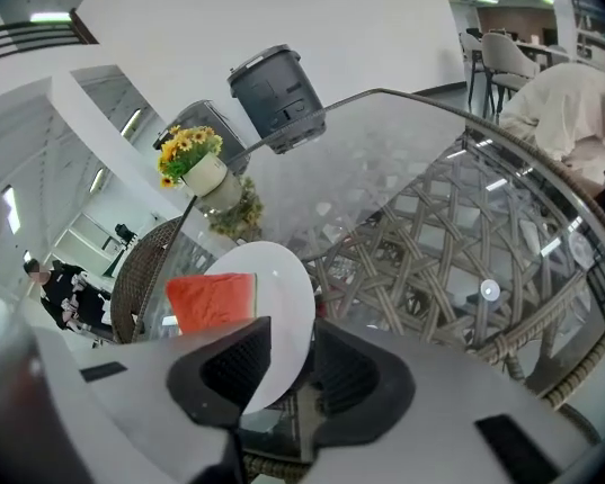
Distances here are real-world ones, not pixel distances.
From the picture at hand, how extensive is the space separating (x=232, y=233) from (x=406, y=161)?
24.4cm

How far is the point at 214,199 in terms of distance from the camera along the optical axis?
1.125ft

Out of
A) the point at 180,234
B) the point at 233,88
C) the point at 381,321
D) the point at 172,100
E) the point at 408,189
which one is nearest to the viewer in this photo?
the point at 381,321

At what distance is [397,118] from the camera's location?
22.4 cm

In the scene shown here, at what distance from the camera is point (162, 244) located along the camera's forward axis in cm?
52.1

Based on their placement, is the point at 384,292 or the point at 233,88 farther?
the point at 233,88

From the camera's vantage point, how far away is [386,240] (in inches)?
5.29

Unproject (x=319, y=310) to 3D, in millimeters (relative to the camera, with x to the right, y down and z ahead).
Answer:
(13, 52, 126)

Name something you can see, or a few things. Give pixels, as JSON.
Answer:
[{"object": "watermelon slice", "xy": [211, 303]}]

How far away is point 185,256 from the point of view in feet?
0.858

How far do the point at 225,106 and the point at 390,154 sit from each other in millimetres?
1999

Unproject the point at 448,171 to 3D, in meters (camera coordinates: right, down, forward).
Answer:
(0.150, -0.069, 0.137)

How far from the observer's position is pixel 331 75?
1343 millimetres

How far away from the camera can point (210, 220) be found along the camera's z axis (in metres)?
0.295

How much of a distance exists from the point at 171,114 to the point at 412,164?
7.629 feet

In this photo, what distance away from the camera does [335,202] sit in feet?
0.600

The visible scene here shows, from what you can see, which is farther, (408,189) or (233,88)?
(233,88)

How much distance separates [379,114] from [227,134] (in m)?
1.400
